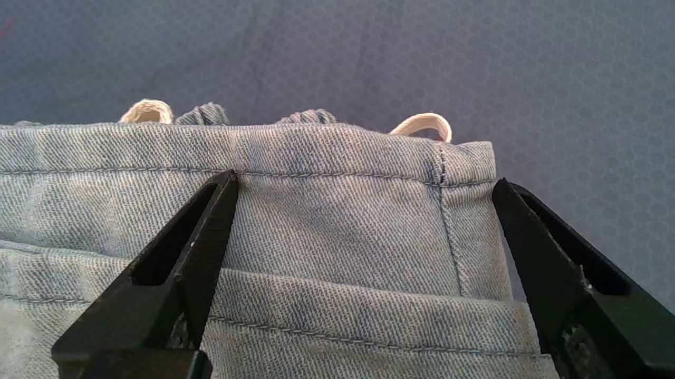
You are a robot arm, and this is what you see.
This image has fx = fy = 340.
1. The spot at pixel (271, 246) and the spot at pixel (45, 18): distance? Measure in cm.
22.4 centimetres.
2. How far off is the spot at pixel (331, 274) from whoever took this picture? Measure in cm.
10.1 centimetres.
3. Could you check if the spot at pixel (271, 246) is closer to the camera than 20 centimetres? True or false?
True.
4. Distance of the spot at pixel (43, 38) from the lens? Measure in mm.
204 millimetres.
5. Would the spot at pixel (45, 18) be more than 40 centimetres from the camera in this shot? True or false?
False.
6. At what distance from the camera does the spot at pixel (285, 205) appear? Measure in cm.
10.7 centimetres.
